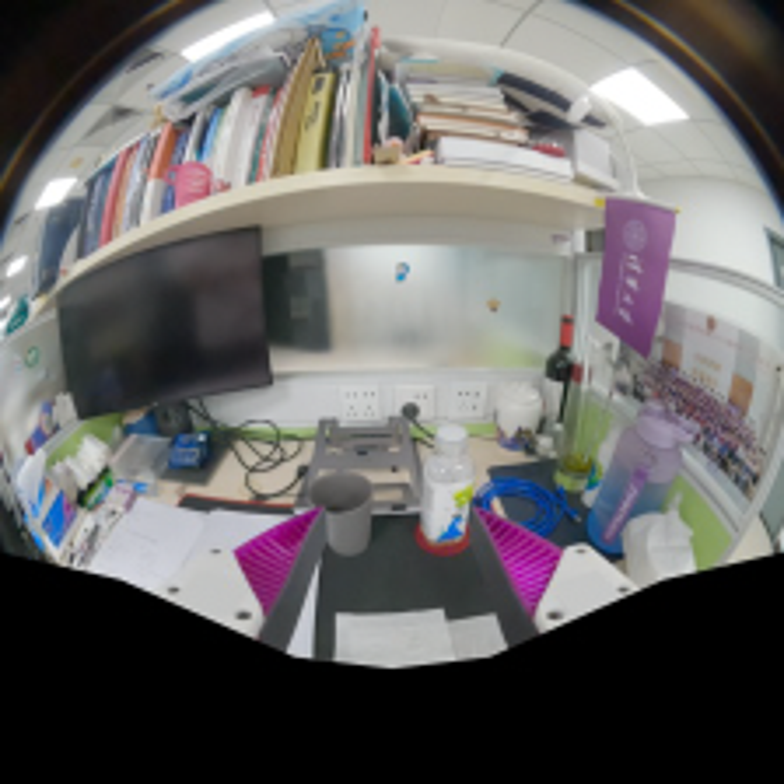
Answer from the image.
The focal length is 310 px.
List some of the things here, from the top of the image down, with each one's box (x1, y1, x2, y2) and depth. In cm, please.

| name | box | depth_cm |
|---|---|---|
| dark wine bottle | [542, 315, 574, 427] | 56.3 |
| white plastic bottle | [420, 424, 476, 542] | 33.8 |
| white plastic bottle | [581, 427, 623, 508] | 38.3 |
| gray cup | [312, 472, 374, 556] | 41.7 |
| blue cable coil | [472, 480, 578, 539] | 43.4 |
| white paper sheet | [189, 511, 290, 560] | 40.3 |
| red coaster | [416, 525, 469, 556] | 40.1 |
| white paper sheet | [287, 564, 322, 658] | 24.7 |
| white paper sheet | [336, 609, 455, 668] | 26.1 |

